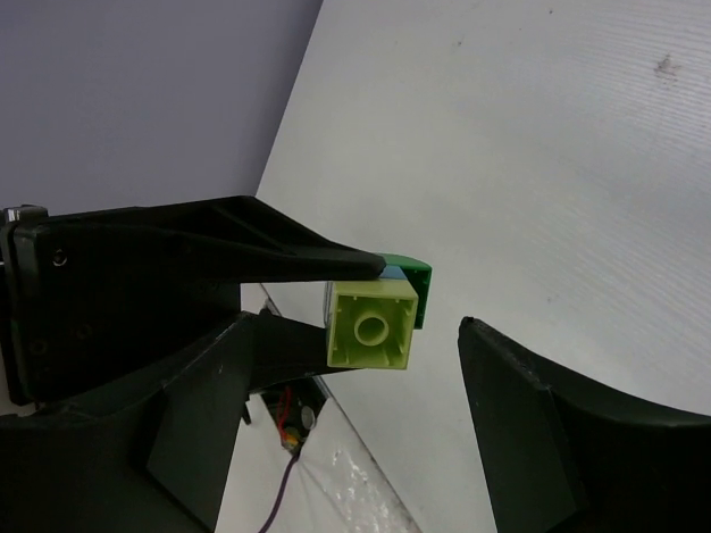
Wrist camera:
depth from camera for the spot at pixel [95, 83]
Give it in centimeters. Roughly 58 centimeters.
Any idea how far the spot at pixel [70, 326] is from the spot at pixel [632, 15]? Give it in centimeters. Roughly 39 centimeters in a straight line.
What depth does the camera see the spot at pixel [647, 180] at? Give it in centimeters. Estimated at 30 centimeters.
how far apart the spot at pixel [203, 385] and the spot at pixel [95, 83]
Give it in centimeters. Approximately 63 centimeters.
The spot at pixel [632, 15] or the spot at pixel [203, 385], which one's closer? The spot at pixel [203, 385].
Depth reading at the spot at pixel [70, 326]? Give it in centimeters. Approximately 15 centimeters.
Which has the lower depth value, the spot at pixel [110, 126] or the spot at pixel [495, 135]? That's the spot at pixel [495, 135].
I need the actual distance from the spot at pixel [495, 135] to the spot at pixel [647, 180], not the on-screen one. Give it in centimeters. About 13 centimeters.
